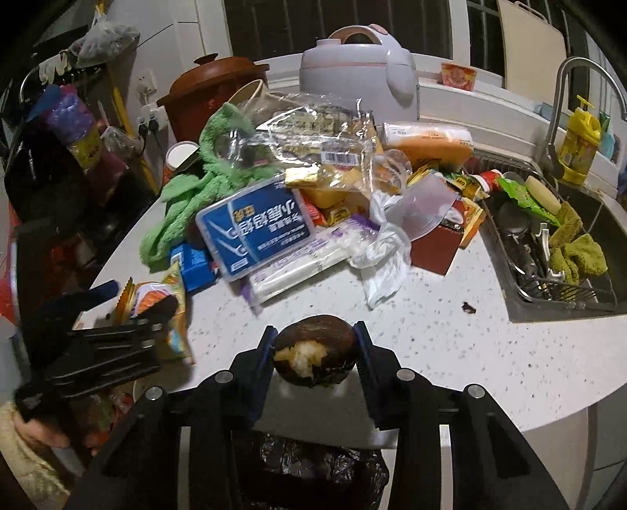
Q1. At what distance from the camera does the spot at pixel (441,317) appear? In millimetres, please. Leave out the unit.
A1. 172

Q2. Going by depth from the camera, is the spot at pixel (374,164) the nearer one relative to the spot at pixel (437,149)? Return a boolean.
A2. True

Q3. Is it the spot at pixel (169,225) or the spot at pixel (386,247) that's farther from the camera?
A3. spot at pixel (169,225)

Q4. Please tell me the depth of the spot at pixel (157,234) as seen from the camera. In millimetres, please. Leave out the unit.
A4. 203

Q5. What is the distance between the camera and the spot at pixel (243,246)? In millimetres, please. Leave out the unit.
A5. 182

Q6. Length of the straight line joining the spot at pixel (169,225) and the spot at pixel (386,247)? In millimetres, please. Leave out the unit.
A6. 207

